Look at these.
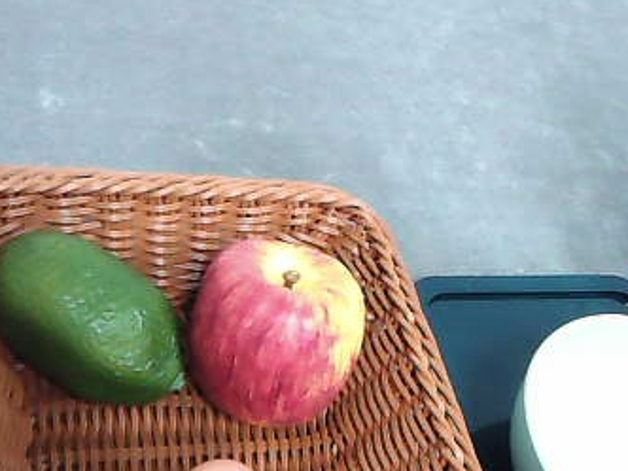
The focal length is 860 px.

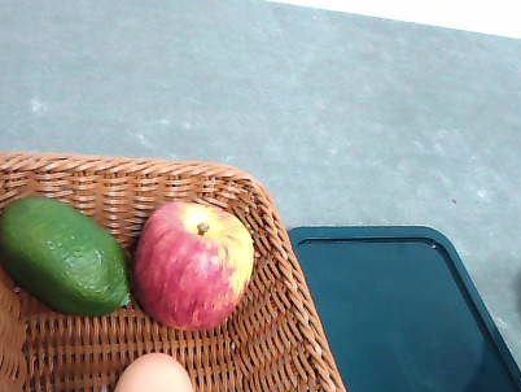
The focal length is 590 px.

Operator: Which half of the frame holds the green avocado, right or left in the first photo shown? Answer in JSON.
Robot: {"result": "left"}
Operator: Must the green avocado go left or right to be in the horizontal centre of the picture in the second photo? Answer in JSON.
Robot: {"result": "right"}
